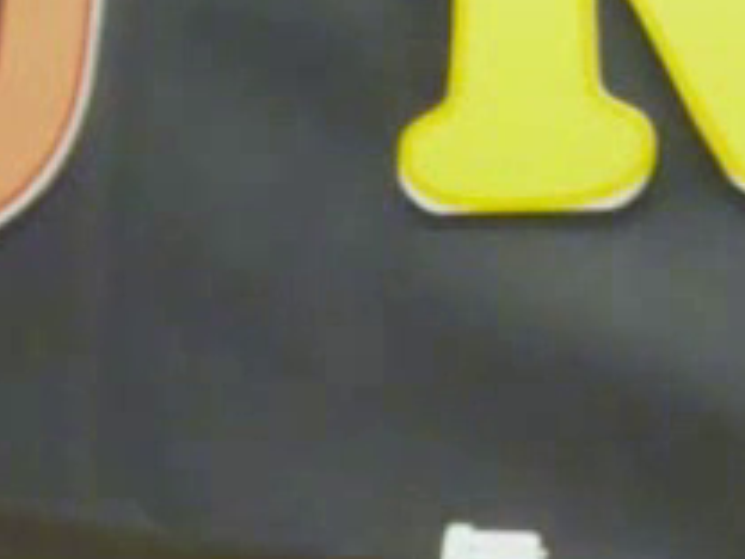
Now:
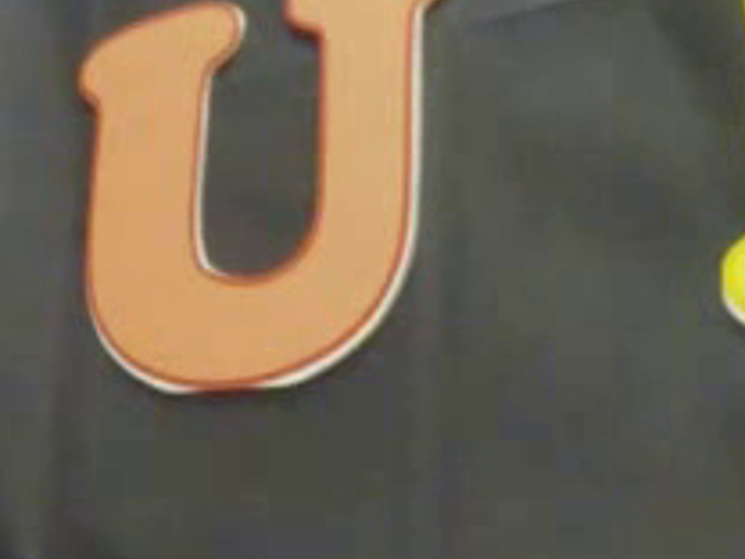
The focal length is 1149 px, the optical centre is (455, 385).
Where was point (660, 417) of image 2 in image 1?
[330, 300]
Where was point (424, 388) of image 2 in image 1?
[91, 256]
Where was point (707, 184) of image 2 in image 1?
[394, 57]
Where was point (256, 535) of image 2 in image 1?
out of view
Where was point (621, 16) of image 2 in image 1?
out of view
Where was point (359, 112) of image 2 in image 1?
out of view
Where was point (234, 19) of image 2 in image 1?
out of view
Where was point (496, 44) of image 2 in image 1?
out of view
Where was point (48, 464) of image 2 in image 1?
out of view
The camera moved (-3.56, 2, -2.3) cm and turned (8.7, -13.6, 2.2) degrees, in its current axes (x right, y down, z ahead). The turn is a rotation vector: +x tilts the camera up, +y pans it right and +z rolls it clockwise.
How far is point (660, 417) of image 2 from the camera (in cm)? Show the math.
In image 1: (330, 300)
Lens distortion: too large to triangulate
Estimated depth ≈ 55.9 cm
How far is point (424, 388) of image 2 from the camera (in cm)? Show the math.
In image 1: (91, 256)
Lens distortion: too large to triangulate
Estimated depth ≈ 63.5 cm
